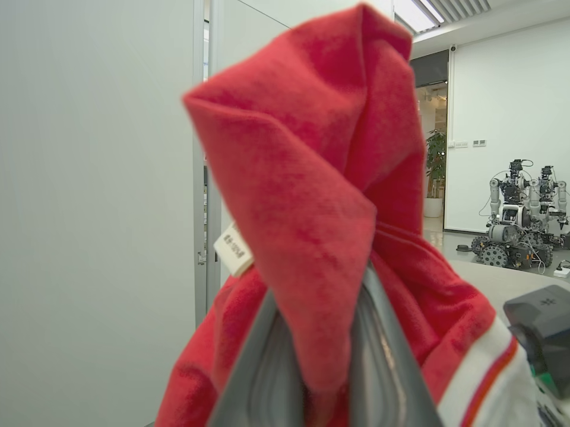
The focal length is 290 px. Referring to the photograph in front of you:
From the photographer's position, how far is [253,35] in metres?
0.910

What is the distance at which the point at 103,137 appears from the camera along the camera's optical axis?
66.7 centimetres

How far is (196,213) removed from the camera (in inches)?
32.53

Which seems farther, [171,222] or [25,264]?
[171,222]

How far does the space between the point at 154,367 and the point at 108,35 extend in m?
0.803

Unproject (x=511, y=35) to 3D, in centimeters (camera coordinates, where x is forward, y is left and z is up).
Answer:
(315.7, -279.3, 221.8)

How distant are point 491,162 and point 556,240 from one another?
121.3 centimetres

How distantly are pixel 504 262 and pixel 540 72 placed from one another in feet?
8.433

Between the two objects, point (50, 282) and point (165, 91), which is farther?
point (165, 91)

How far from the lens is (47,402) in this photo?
0.639 meters

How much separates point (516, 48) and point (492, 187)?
208.2 centimetres

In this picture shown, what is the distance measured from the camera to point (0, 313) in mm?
580

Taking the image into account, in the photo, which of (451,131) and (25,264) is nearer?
(25,264)

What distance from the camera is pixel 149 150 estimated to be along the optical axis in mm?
733

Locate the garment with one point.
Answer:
(316, 177)

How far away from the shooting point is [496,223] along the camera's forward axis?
231.9cm

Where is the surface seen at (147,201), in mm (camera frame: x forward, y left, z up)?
(740, 330, 30)

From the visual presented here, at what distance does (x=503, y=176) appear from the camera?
2541mm
